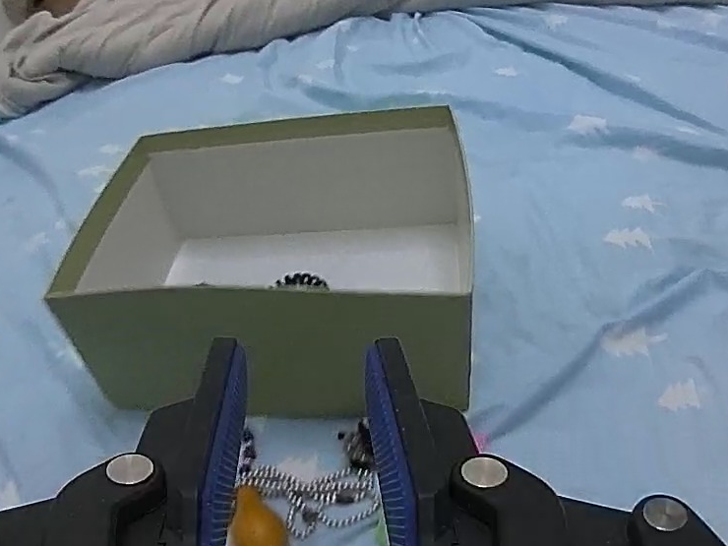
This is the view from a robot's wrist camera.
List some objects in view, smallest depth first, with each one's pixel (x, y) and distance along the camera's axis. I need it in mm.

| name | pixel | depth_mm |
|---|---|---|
| silver bead chain | [345, 498] | 304 |
| green box | [308, 242] | 492 |

